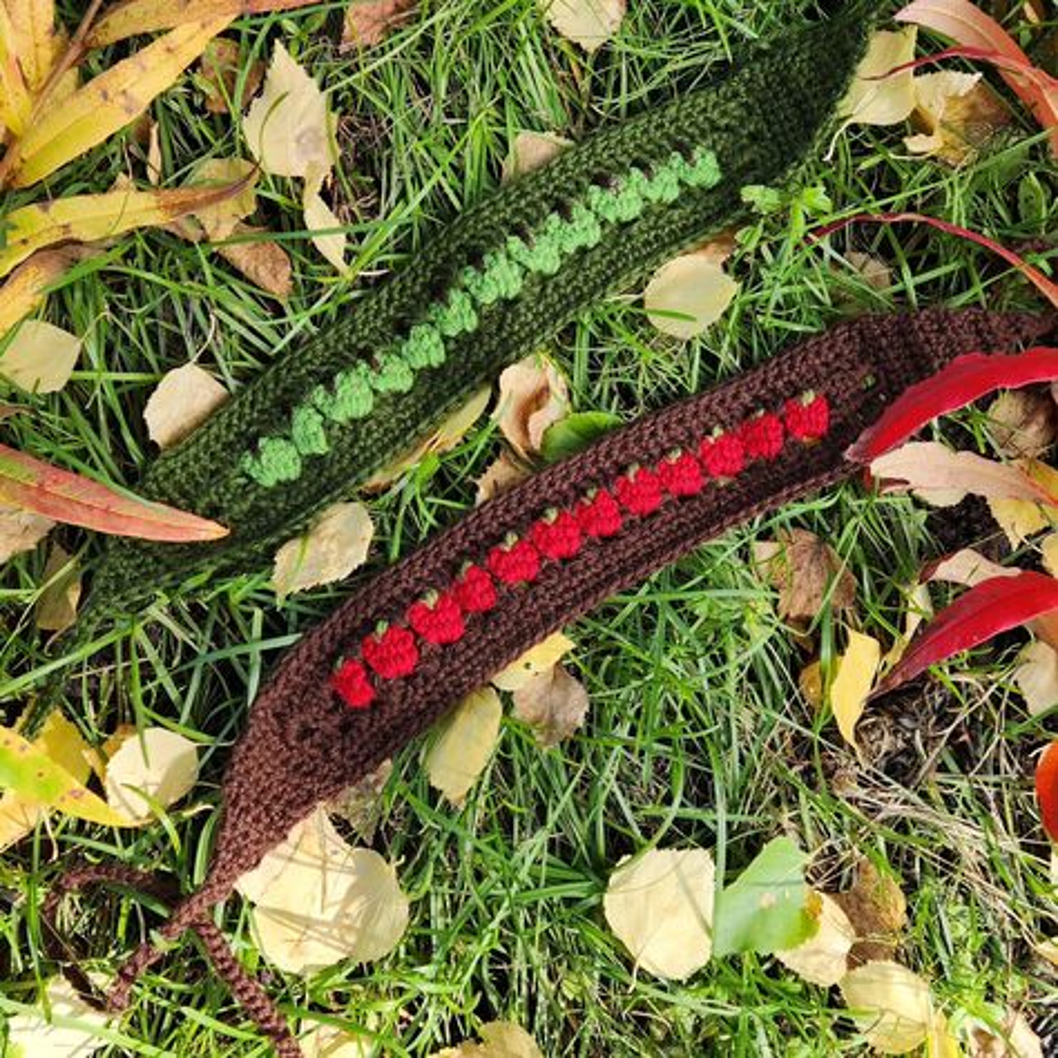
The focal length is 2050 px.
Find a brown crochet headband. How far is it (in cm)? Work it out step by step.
Pixel: (536, 588)
Edges: (45, 909), (1054, 320)
Apparent size = √((1054 − 45)² + (909 − 320)²) = 1168 px
Physical size ≈ 45.4 cm
Distance from the camera = focal length × physical size / apparent size = 2050 × 45.4 / 1168 = 79.7 cm
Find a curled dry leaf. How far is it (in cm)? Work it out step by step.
Pixel: (324, 900)
Edges: (244, 876), (407, 925)
Apparent size = √((407 − 244)² + (925 − 876)²) = 170 px
Physical size ≈ 6.5 cm
Distance from the camera = focal length × physical size / apparent size = 2050 × 6.5 / 170 = 78.4 cm
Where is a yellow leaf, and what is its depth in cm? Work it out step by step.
Pixel: (108, 103)
Edges: (12, 172), (228, 16)
Apparent size = √((228 − 12)² + (172 − 16)²) = 266 px
Physical size ≈ 9.8 cm
Distance from the camera = focal length × physical size / apparent size = 2050 × 9.8 / 266 = 75.5 cm
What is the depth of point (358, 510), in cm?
79.1
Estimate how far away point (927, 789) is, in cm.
82.6
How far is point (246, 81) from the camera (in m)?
0.792
